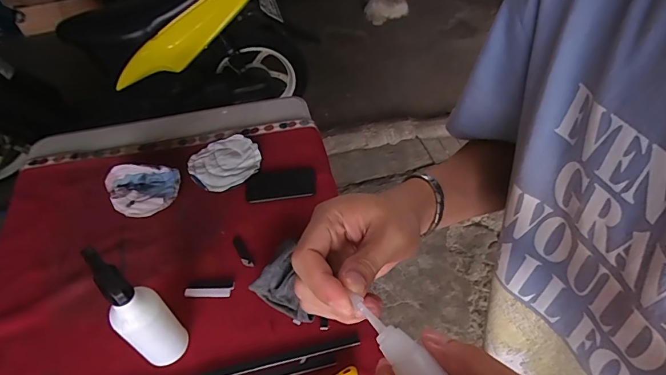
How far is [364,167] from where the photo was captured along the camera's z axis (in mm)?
1947

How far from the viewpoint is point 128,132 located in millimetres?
1028

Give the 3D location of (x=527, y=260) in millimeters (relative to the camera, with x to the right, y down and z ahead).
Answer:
(158, 59, 323)

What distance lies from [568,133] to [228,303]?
613mm

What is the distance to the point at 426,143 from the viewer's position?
2.00m

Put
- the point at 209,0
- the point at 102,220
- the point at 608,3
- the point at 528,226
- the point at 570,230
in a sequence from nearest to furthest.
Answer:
the point at 608,3, the point at 570,230, the point at 528,226, the point at 102,220, the point at 209,0

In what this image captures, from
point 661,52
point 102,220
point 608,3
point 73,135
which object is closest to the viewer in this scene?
point 661,52

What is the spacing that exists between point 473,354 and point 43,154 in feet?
3.65

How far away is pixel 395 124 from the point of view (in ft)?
6.84

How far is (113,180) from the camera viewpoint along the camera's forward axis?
862 mm

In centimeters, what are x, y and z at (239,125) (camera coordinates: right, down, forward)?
(-23.7, -15.7, 101.1)

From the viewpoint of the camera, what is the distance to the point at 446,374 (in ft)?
0.68

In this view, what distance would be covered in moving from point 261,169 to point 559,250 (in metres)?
0.71

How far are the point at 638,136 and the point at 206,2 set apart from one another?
62.99 inches

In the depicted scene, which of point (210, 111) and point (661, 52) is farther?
point (210, 111)

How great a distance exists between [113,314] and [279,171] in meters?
0.46

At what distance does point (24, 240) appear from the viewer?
81.1cm

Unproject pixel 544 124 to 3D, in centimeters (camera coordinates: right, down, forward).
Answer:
(14.9, -4.5, 28.1)

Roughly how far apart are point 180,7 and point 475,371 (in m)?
1.65

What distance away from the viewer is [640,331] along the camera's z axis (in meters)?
0.23

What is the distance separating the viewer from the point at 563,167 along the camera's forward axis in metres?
0.28

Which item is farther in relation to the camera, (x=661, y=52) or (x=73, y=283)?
(x=73, y=283)

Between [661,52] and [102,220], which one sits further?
[102,220]
